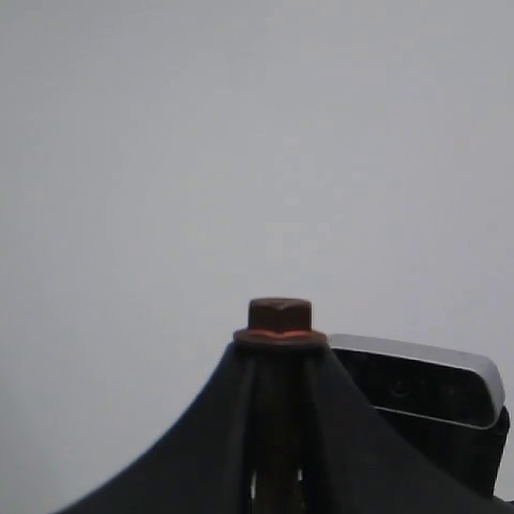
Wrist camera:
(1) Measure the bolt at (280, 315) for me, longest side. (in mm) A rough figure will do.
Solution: 13
